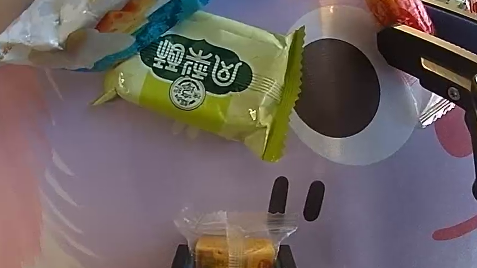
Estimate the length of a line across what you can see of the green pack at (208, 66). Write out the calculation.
Physical size ≈ 3.9 cm
Edge pixels: (189, 126), (225, 18)
Size in pixels = sqrt((225 - 189)^2 + (126 - 18)^2) = 114 px
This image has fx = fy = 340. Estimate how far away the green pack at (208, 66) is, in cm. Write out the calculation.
Depth = focal length * physical size / size in pixels = 340 * 3.9 / 114 = 11.6 cm
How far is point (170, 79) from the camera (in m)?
0.110
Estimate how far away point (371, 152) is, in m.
0.132
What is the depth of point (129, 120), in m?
0.126
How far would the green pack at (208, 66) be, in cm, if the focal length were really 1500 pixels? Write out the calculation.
Depth = focal length * physical size / size in pixels = 1500 * 3.9 / 114 = 51.3 cm
